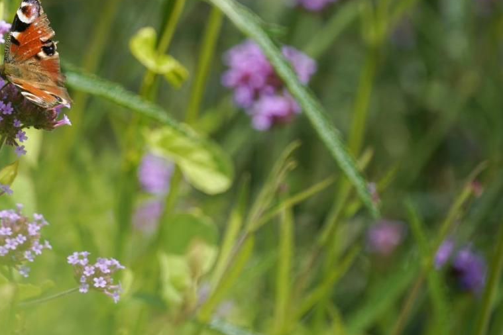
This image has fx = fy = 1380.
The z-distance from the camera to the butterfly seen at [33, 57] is 43.8 centimetres.
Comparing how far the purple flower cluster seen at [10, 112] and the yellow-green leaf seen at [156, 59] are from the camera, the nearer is the purple flower cluster.
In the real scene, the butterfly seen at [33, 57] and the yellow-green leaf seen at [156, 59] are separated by 14.1 centimetres, point to point.
